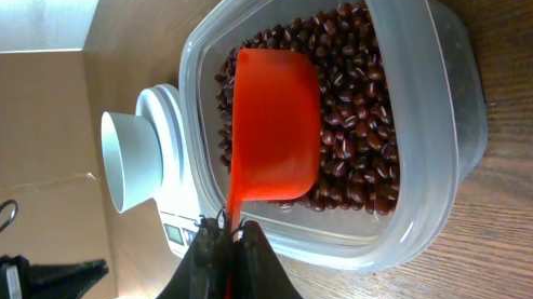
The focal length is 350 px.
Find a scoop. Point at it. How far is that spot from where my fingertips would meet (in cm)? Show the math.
Where the fingertips would meet: pixel (236, 238), depth ~ 9.5 cm
Scoop: pixel (275, 162), depth ~ 11.8 cm
Ahead = object depth - fingertip depth = 11.8 - 9.5 = 2.3 cm
Right of the fingertips ~ 1.3 cm
Down from the fingertips ~ -1.7 cm
Distance = sqrt(ahead**2 + right**2 + down**2) = sqrt(2.3**2 + 1.3**2 + (-1.7)**2) = 3.1 cm
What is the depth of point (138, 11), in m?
0.559
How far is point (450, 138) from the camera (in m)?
0.091
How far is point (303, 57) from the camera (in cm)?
14.5
